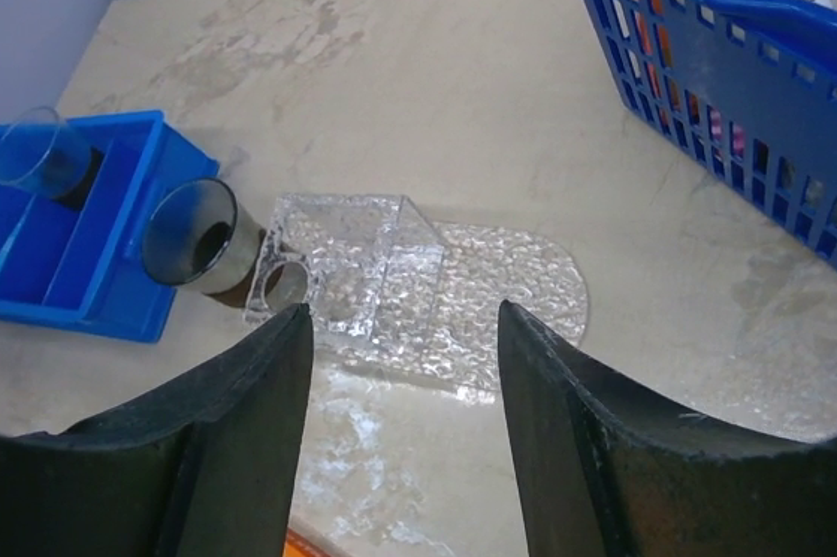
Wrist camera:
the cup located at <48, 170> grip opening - 9.4 centimeters
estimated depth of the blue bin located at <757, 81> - 25.6 centimeters
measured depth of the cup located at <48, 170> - 52.7 centimeters
